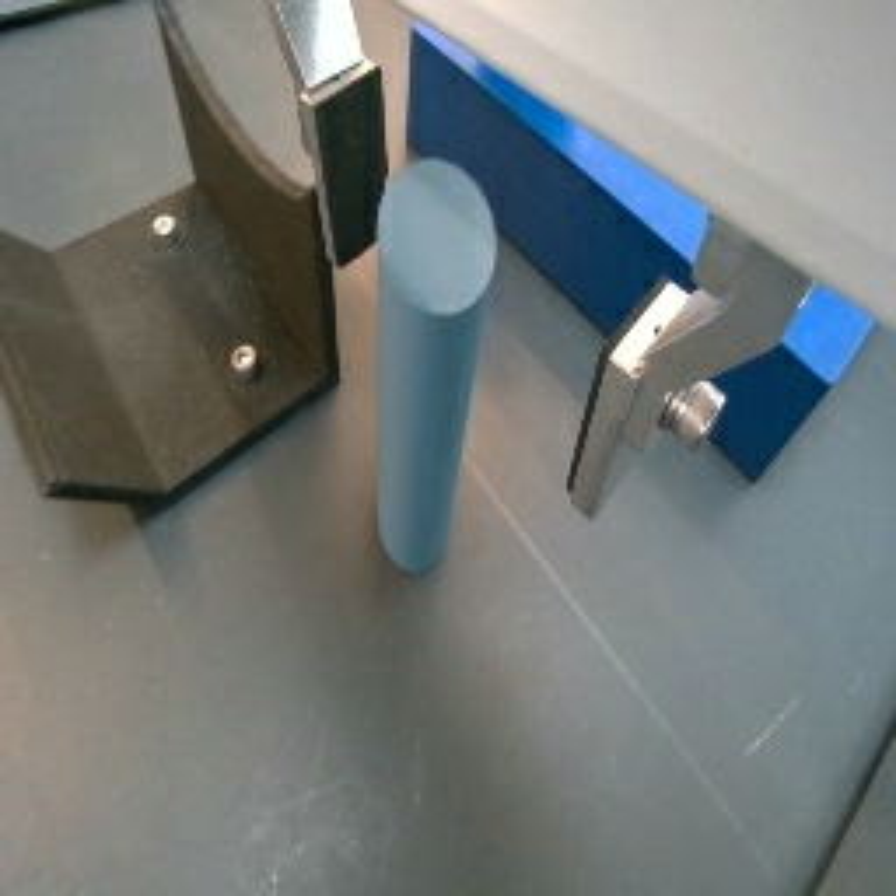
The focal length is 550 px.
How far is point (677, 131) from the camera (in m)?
0.066
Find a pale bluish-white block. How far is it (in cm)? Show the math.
Pixel: (435, 229)
Opposite edges: (379, 367), (474, 367)
Size in the image = 474 - 379 = 95 px
Actual size: about 2.4 cm
Distance from the camera = focal length * actual size / size in the image = 550 * 2.4 / 95 = 13.9 cm
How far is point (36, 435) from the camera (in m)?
0.170
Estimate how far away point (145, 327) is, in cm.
23.1
